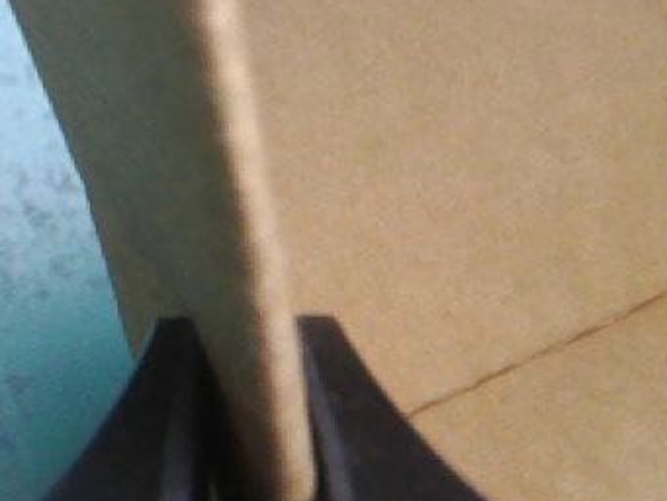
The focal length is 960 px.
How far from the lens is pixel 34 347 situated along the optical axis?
31.4cm

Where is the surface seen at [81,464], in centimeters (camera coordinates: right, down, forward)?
(-2.2, 1.8, 8.5)

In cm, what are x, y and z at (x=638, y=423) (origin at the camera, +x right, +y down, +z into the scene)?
(6.8, 3.8, 23.4)

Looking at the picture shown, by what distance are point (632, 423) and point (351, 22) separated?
0.112 meters

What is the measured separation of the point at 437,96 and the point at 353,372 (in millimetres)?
121

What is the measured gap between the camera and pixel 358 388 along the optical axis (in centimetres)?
9.9

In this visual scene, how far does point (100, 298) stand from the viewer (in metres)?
0.327

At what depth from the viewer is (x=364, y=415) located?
9.4 cm

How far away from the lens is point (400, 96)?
0.683 feet

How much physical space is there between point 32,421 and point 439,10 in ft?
0.615

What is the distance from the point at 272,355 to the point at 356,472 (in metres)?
0.012

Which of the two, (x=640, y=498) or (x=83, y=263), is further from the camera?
(x=83, y=263)

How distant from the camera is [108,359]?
321 mm

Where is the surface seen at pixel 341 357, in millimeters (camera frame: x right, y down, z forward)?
(1, 11, 105)

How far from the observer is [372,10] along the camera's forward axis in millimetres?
198

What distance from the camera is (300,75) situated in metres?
0.194

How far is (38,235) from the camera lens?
32.5 centimetres

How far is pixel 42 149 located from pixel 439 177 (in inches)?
6.76
